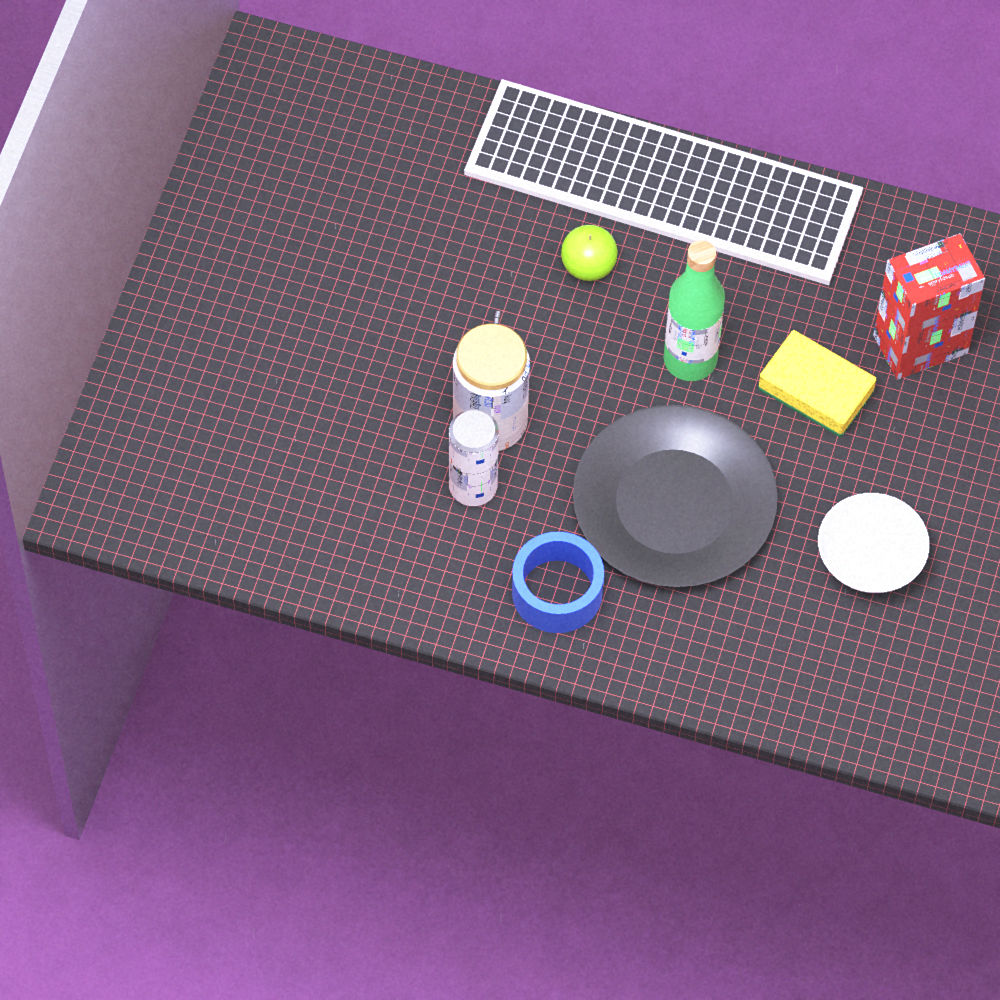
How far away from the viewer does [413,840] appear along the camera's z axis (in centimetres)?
523.1

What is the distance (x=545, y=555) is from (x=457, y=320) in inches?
12.45

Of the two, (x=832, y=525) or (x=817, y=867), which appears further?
(x=817, y=867)

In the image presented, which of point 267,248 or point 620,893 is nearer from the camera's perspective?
point 267,248

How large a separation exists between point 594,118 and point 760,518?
1.769 feet

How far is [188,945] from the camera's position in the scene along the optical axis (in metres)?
5.163

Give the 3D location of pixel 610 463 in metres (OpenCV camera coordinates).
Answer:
(0.121, -0.040, 4.526)

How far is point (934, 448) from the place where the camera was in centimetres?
455.1

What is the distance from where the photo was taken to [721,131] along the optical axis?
225.09 inches

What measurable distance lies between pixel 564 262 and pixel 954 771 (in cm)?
72.9

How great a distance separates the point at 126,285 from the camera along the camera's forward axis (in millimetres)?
4633

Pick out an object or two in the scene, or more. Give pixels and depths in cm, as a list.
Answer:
- box (928, 306): 446.0 cm
- bottle (695, 316): 446.0 cm

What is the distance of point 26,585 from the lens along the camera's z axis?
4569mm

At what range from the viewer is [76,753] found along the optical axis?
16.617ft

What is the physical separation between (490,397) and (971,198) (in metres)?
1.443

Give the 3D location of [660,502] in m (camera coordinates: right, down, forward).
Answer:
(0.175, 0.003, 4.512)

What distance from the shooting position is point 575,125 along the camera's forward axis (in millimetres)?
4716
